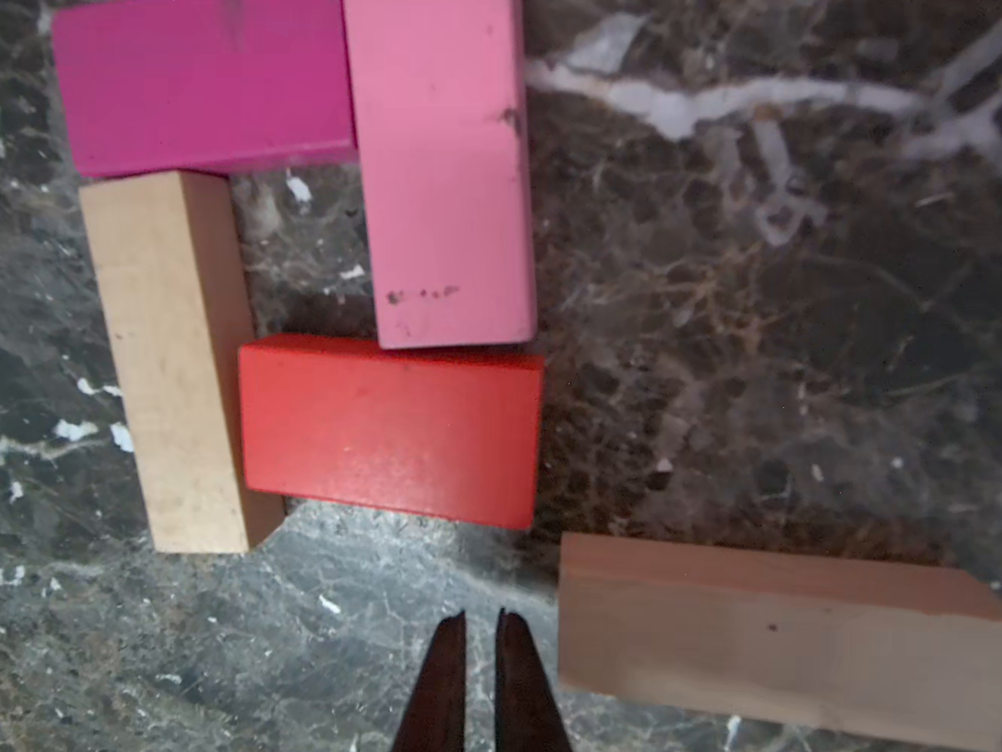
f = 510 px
Determine the physical width of the red block seen at (392, 429). No need to be exact.
Answer: 30mm.
What's the depth of the red block seen at (392, 429) in this frame? No need to be exact.
Answer: 97mm.
What's the end-to-end length of the red block seen at (392, 429)? No need to be exact.
Answer: 60mm.
Between the loose tan block seen at (784, 640) and the red block seen at (392, 429), what's the distance? No need to be exact.
Answer: 79mm.
